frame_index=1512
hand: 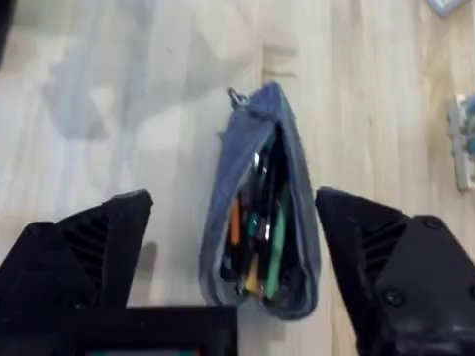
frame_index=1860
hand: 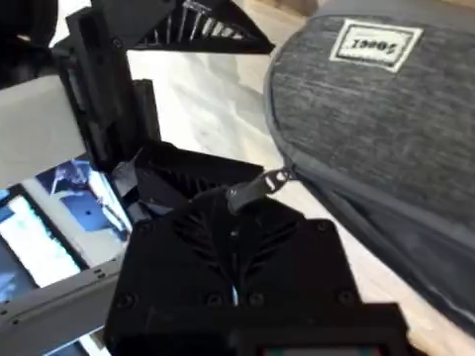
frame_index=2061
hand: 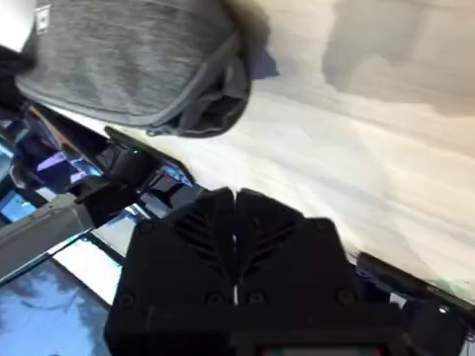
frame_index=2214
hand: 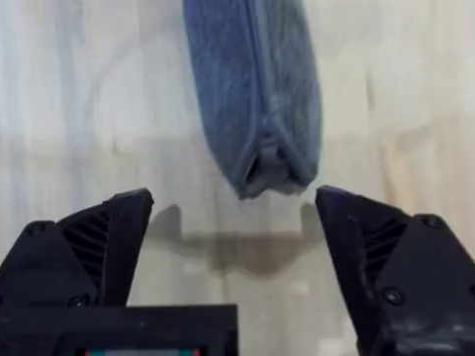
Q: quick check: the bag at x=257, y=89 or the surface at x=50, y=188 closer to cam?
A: the bag at x=257, y=89
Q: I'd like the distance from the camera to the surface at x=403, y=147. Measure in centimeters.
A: approx. 29.2 cm
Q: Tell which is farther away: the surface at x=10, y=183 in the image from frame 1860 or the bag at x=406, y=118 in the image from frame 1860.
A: the surface at x=10, y=183 in the image from frame 1860
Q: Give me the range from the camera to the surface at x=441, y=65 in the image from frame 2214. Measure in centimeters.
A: approx. 29.6 cm
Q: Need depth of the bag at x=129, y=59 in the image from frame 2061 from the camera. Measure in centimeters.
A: approx. 22.1 cm
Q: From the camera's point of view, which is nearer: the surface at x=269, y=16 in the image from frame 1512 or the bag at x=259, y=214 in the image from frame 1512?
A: the bag at x=259, y=214 in the image from frame 1512
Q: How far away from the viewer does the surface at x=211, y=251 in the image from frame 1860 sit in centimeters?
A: approx. 13.5 cm
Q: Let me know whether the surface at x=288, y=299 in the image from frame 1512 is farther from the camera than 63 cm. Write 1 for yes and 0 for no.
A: 0
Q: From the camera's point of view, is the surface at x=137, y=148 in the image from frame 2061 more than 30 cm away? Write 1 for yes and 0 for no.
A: 1
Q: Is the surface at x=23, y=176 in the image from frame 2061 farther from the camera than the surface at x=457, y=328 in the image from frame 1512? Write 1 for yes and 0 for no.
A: 1
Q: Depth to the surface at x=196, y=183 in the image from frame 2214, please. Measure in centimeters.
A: approx. 28.9 cm
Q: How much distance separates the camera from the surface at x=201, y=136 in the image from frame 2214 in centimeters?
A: approx. 29.1 cm
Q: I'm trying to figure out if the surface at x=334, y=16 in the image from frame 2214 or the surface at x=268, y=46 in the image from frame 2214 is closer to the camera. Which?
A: the surface at x=268, y=46 in the image from frame 2214
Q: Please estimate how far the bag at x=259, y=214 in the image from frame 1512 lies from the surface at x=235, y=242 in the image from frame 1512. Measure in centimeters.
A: approx. 3.9 cm
